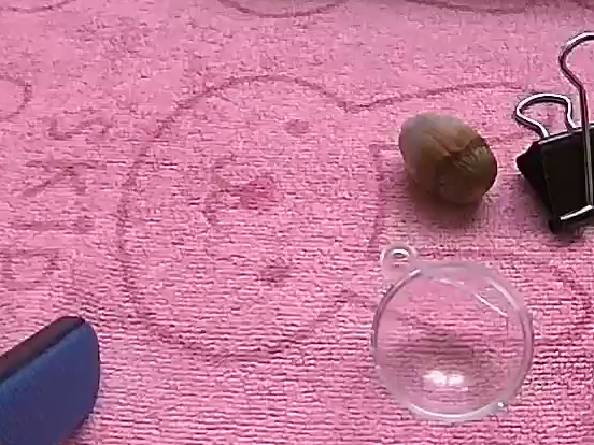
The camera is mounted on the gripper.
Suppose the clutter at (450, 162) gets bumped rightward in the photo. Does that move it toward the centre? no
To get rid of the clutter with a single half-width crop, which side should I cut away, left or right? right
